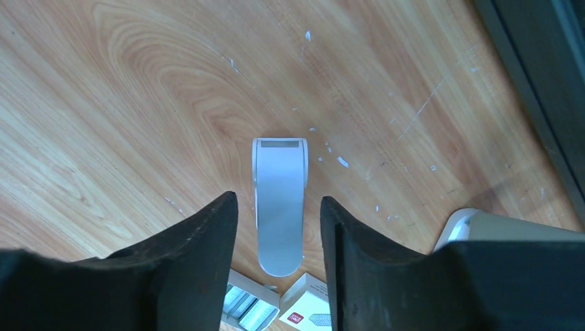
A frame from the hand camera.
[INFO] claw tip to the slim pale-grey stapler at (x=279, y=231) distance (inches): 0.6
